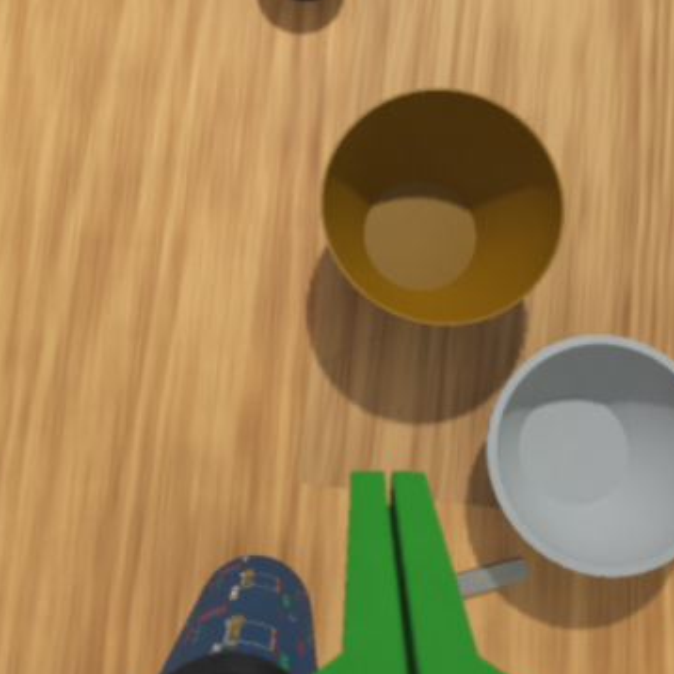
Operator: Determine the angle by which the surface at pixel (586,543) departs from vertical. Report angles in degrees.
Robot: 33
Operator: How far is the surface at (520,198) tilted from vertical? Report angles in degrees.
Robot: 26
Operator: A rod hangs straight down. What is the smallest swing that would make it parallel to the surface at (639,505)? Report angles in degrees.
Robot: 41
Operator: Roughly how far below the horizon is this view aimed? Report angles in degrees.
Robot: 82
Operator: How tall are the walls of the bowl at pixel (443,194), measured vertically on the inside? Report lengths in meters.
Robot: 0.049
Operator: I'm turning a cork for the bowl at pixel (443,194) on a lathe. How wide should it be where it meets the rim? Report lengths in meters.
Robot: 0.101
